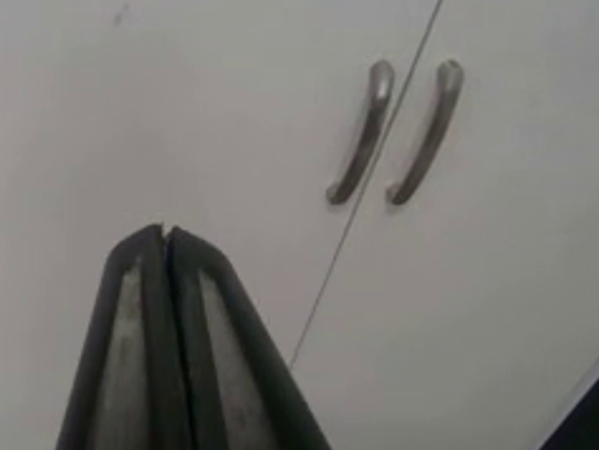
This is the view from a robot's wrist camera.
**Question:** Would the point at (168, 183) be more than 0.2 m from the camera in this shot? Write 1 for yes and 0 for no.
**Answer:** 1

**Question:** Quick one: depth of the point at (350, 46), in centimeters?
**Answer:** roughly 41.4 cm

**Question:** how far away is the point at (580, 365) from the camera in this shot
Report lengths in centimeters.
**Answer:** roughly 65.8 cm

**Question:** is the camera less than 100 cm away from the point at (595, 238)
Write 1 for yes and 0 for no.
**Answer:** 1

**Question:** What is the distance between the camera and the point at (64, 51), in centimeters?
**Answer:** roughly 36.7 cm

